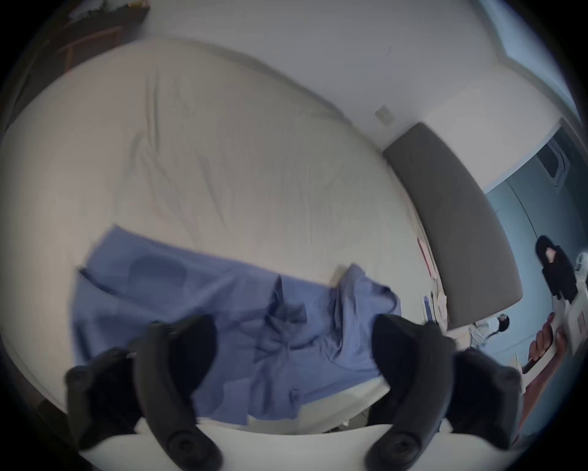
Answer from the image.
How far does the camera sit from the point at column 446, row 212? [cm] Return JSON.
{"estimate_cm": 80.7}

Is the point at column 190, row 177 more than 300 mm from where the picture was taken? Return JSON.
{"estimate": false}

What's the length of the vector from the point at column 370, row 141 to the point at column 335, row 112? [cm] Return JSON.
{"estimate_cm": 47.9}

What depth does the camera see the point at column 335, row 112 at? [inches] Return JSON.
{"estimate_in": 37.2}

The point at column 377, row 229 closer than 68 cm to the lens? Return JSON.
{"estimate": true}

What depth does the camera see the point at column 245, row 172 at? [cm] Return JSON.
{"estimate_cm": 24.6}

